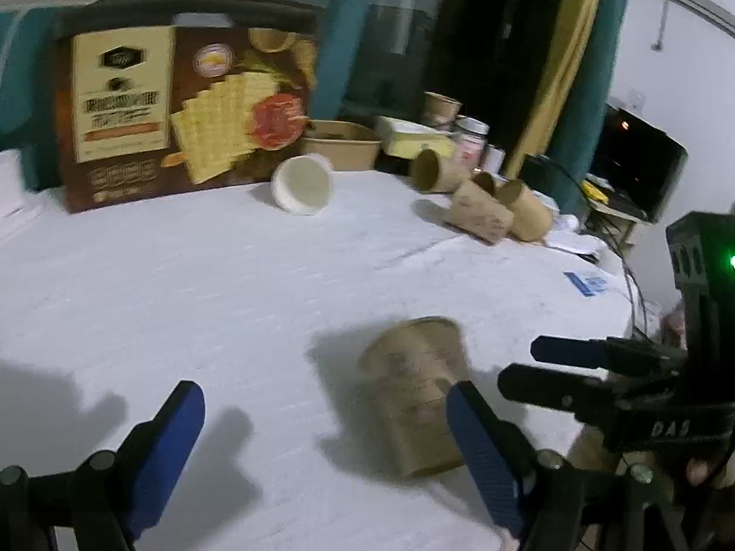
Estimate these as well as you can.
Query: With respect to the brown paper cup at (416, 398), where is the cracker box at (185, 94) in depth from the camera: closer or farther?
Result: farther
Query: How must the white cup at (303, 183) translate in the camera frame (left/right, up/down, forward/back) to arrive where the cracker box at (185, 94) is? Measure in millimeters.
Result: left by 134; up by 96; back by 75
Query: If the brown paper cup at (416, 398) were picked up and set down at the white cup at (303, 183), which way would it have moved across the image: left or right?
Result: left
